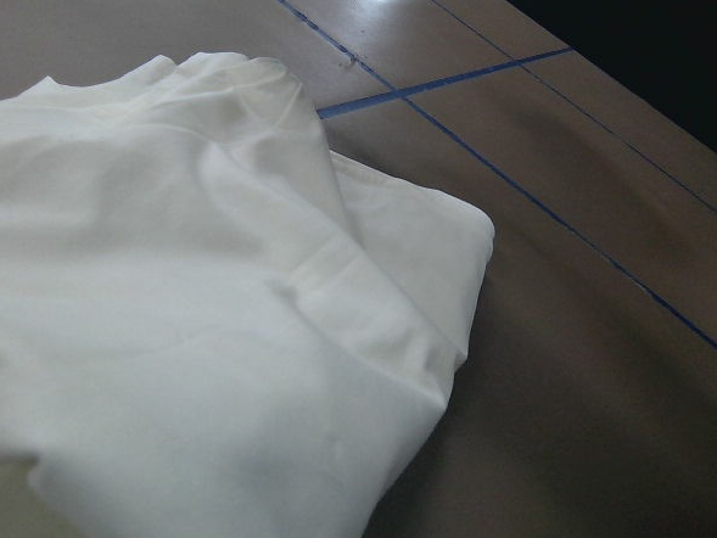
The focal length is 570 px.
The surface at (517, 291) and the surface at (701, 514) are 16 cm apart.
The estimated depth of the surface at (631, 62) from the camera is 113 cm.
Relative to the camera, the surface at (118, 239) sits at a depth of 24 cm.
